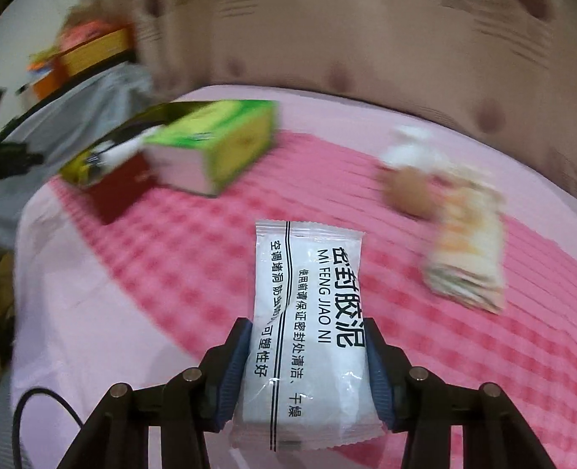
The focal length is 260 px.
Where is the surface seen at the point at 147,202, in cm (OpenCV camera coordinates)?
(-16.8, -4.0, 27.8)

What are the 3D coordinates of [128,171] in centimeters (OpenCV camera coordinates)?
(-19.0, -7.7, 26.1)

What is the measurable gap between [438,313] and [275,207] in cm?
17.3

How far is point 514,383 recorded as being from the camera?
11.0cm

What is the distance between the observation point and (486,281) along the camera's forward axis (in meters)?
0.15

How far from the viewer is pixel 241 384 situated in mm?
84

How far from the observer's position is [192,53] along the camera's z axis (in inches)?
23.37

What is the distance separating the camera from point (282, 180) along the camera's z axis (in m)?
0.28

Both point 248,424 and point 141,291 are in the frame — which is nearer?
point 248,424

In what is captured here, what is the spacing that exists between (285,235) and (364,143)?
26.9cm

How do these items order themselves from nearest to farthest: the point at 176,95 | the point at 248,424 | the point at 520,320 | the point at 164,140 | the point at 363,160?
the point at 248,424 → the point at 520,320 → the point at 164,140 → the point at 363,160 → the point at 176,95

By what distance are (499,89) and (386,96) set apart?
0.745 ft

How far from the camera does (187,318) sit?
175 mm

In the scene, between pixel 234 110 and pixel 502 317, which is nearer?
pixel 502 317

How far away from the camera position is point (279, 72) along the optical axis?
1.782 feet

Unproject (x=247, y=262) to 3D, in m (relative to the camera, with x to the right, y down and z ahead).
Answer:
(-0.033, 0.022, 0.207)

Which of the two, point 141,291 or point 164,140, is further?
point 164,140

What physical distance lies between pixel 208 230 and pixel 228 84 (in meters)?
0.60

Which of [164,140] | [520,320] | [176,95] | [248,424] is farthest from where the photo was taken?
[176,95]

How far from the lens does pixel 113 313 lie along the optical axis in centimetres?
17.7

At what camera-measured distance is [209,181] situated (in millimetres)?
257

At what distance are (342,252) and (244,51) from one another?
25.86 inches

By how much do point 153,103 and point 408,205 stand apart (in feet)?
3.50
